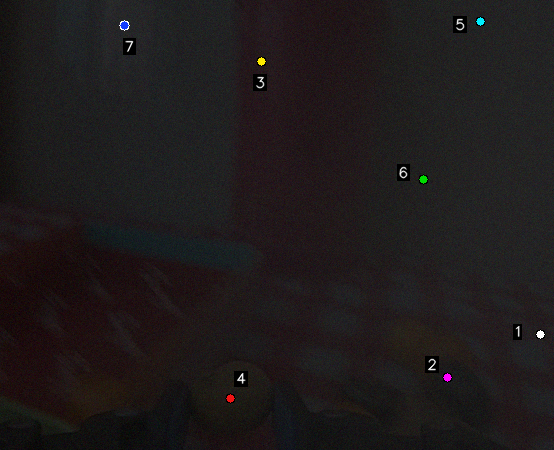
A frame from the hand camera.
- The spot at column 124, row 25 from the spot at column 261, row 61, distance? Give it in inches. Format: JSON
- {"answer_in": 11.7}
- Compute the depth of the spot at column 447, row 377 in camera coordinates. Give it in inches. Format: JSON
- {"answer_in": 10.0}
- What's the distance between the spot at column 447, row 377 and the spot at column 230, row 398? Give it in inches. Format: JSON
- {"answer_in": 7.2}
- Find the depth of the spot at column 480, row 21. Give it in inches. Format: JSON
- {"answer_in": 19.9}
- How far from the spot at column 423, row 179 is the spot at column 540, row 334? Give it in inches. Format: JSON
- {"answer_in": 9.4}
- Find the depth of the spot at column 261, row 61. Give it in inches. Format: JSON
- {"answer_in": 17.3}
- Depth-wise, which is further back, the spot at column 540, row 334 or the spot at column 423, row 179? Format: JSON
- {"answer": "spot at column 423, row 179"}
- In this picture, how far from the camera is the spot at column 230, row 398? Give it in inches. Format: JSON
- {"answer_in": 4.5}
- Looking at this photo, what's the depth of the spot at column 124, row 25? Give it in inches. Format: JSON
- {"answer_in": 24.5}
